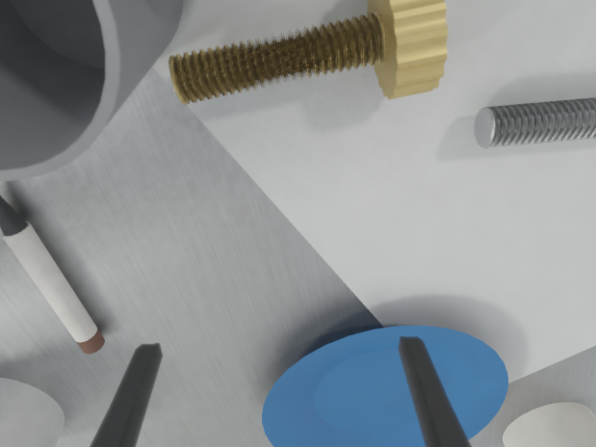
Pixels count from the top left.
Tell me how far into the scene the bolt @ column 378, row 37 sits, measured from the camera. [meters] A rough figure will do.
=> 0.16 meters
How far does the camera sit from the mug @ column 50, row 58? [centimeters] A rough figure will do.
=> 17 centimeters
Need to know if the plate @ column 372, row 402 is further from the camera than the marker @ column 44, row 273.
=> Yes
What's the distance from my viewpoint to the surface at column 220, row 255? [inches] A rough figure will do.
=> 10 inches
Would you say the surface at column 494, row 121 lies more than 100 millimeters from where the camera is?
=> Yes
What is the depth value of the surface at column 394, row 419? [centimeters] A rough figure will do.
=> 36 centimeters
